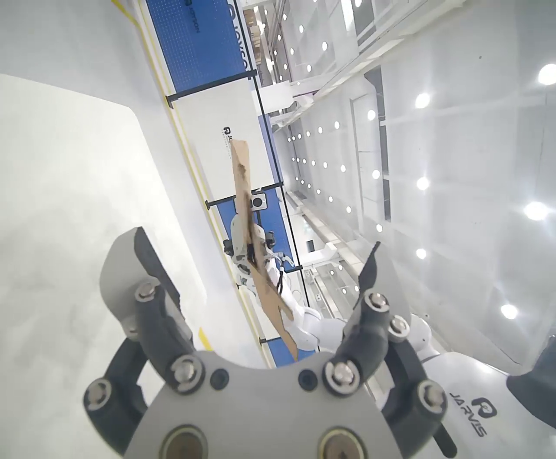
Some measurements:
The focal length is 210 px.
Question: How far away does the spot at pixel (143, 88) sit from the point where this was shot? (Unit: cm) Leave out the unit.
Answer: 194

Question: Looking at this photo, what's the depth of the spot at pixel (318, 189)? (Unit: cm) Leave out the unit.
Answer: 771

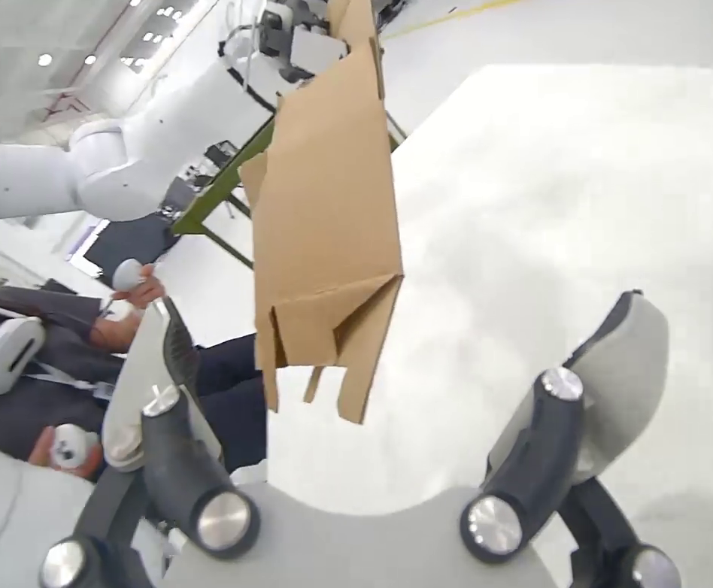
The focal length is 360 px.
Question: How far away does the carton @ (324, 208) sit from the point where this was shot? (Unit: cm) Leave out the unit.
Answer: 17

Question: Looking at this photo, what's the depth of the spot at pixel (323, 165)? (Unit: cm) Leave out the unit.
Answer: 17

